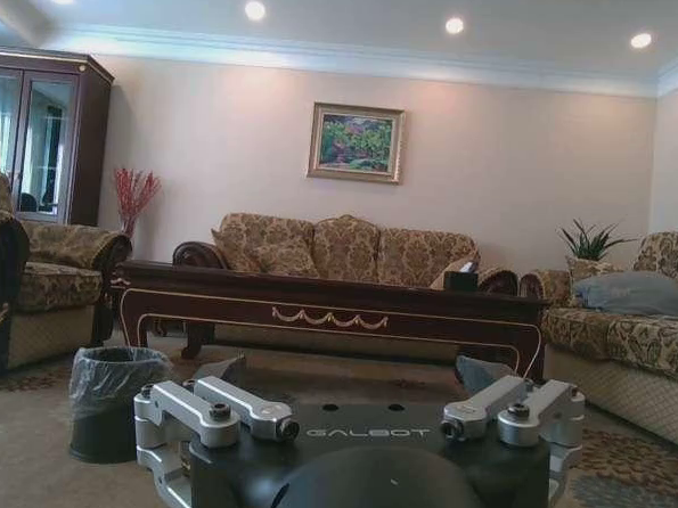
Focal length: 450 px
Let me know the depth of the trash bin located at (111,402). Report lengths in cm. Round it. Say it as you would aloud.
One hundred twelve centimetres.
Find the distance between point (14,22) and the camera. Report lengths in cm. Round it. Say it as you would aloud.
Three hundred sixty-three centimetres.
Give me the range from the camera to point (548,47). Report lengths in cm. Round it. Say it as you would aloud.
Three hundred sixty-seven centimetres.
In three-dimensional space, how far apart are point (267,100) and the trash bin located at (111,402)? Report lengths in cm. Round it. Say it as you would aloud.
Three hundred twenty-nine centimetres.
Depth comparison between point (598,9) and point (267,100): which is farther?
Point (267,100).
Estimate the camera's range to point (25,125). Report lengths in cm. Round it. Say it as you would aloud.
Three hundred forty-seven centimetres.
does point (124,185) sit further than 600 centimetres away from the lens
No.
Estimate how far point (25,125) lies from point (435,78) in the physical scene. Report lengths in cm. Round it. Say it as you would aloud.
Three hundred forty centimetres.
